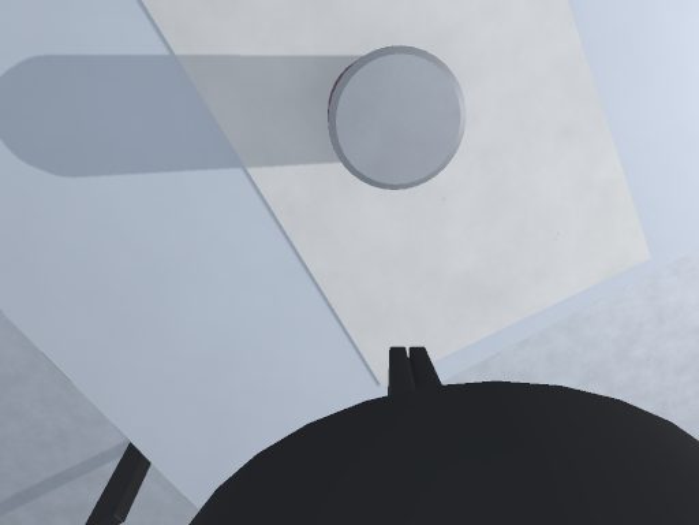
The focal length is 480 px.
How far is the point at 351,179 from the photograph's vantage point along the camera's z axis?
0.372 m

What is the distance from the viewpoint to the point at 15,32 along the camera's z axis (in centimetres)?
32.8

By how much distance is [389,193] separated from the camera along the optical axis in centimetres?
37.7

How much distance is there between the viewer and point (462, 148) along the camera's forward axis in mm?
367

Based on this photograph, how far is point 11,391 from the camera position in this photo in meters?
1.498

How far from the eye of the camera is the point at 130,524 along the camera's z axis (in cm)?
171.4

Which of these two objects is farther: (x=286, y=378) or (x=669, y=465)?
(x=286, y=378)

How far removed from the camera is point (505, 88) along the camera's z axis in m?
0.353

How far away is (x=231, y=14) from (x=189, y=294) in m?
0.218

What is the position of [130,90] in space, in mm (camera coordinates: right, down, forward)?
(-158, -123, 344)

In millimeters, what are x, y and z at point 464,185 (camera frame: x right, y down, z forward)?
(91, -61, 377)

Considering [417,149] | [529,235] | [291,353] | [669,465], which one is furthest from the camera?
[291,353]

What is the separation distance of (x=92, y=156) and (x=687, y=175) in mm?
466

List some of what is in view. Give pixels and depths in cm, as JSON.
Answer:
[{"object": "can", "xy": [396, 116], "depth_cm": 25.1}]

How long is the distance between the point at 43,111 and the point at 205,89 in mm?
120

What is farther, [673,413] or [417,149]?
[673,413]

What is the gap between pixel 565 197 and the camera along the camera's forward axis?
0.384 metres

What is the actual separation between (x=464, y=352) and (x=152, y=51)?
34.9 cm
